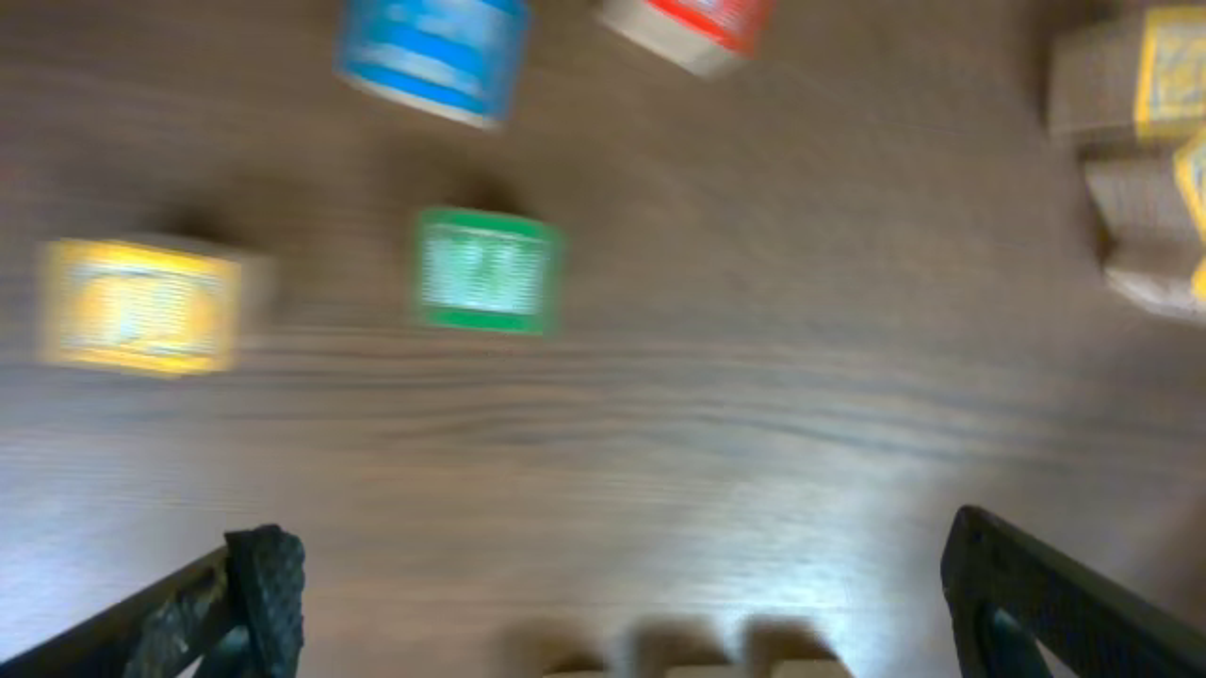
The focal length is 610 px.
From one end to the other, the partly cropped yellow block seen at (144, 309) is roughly 6 cm.
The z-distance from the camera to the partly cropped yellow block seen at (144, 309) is 15 cm.
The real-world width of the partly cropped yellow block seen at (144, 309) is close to 3 cm.
